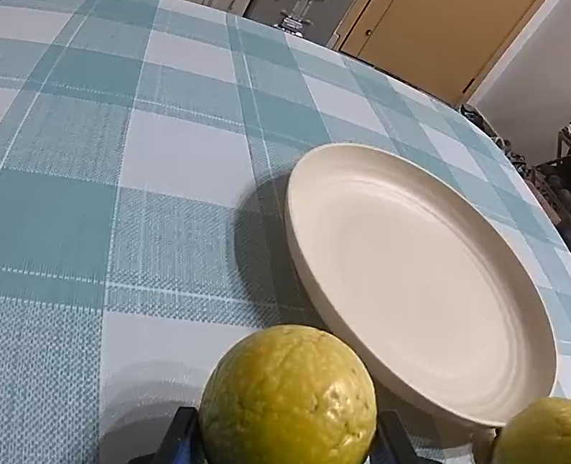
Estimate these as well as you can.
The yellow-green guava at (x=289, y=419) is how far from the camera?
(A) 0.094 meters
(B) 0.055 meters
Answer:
(A) 0.094 meters
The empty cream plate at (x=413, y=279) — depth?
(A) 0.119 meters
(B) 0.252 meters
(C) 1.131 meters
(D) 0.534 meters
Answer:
(B) 0.252 meters
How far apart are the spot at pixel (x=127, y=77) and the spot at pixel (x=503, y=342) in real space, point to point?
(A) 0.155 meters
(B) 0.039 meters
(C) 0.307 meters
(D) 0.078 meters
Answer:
(C) 0.307 meters
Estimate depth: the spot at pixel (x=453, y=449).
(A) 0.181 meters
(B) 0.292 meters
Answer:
(A) 0.181 meters
